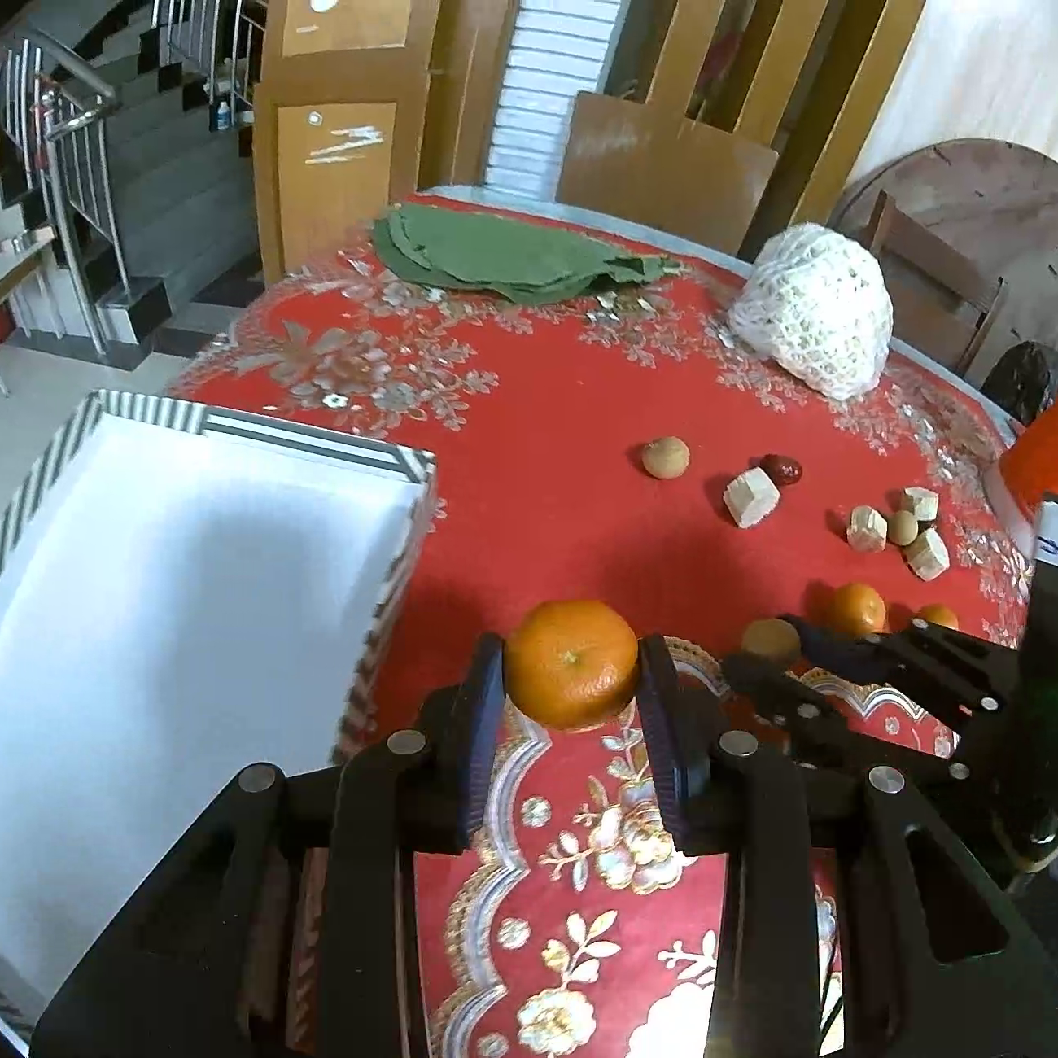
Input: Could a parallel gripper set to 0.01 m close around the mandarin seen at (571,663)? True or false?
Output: false
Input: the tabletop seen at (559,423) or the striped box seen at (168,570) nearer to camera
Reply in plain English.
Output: Looking at the tabletop seen at (559,423) and the striped box seen at (168,570), what sits nearer the lens is the striped box.
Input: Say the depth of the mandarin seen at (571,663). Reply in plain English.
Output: The estimated depth of the mandarin seen at (571,663) from the camera is 10.6 cm.
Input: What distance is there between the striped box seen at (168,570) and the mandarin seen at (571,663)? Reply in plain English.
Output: Measured in 3D, the distance from the striped box seen at (168,570) to the mandarin seen at (571,663) is 19.8 cm.
